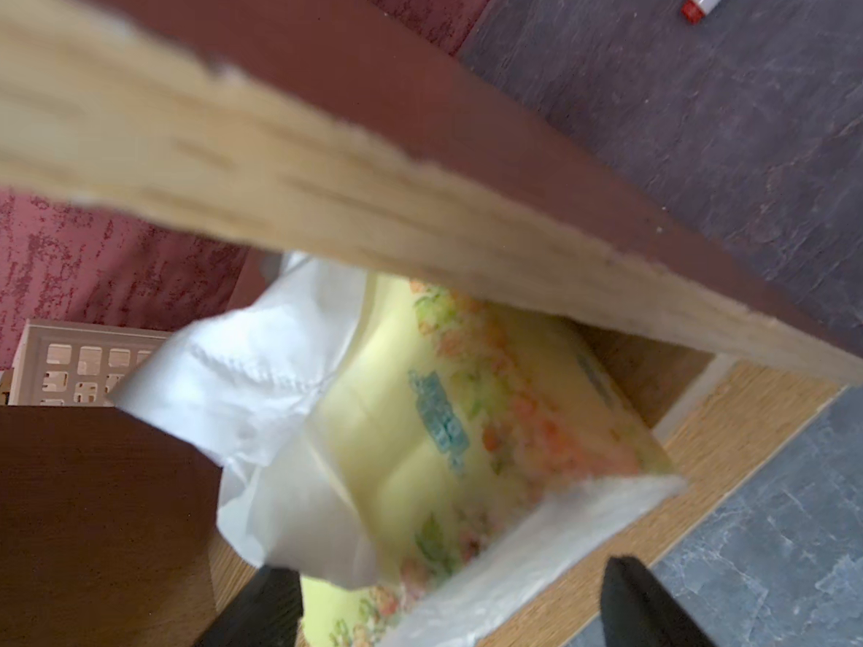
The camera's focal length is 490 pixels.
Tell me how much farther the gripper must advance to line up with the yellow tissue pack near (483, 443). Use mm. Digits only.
5
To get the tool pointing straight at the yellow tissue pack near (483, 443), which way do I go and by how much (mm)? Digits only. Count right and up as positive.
[+6, +29]
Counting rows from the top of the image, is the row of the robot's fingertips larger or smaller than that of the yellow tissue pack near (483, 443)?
larger
